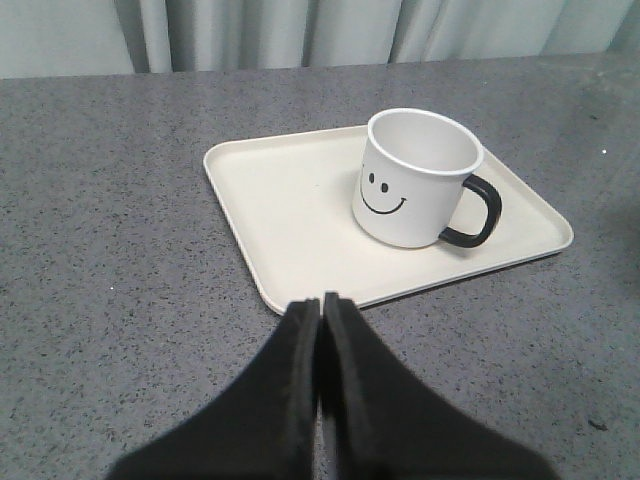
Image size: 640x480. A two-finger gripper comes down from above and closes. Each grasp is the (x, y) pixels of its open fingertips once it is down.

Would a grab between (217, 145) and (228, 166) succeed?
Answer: Yes

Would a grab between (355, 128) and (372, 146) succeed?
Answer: No

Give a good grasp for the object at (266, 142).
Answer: [[193, 162], [222, 171]]

